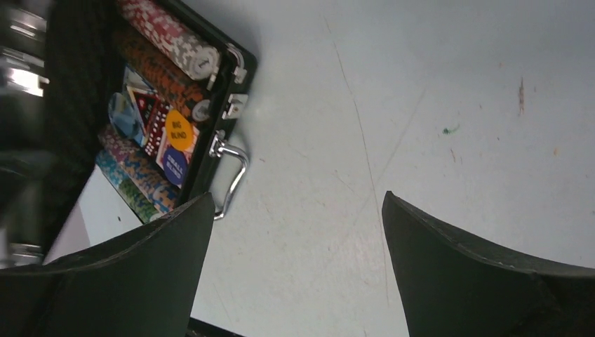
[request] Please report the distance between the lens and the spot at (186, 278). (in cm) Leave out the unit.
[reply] 11.3
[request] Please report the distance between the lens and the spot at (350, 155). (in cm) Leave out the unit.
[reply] 27.1
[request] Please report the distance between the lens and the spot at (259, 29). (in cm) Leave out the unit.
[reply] 29.7
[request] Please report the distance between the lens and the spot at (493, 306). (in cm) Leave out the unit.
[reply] 6.6
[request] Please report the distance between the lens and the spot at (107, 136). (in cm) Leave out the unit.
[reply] 42.4
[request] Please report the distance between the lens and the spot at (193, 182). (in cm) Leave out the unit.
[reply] 35.0
